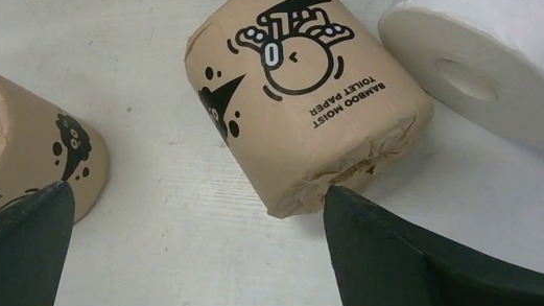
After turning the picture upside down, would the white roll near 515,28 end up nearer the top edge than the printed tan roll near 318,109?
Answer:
No.
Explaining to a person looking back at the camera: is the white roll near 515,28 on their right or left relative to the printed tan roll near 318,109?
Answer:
Left.
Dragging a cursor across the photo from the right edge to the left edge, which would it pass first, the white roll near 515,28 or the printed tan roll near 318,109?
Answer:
The white roll.
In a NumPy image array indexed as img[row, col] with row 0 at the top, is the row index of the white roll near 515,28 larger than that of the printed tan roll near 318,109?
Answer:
No.
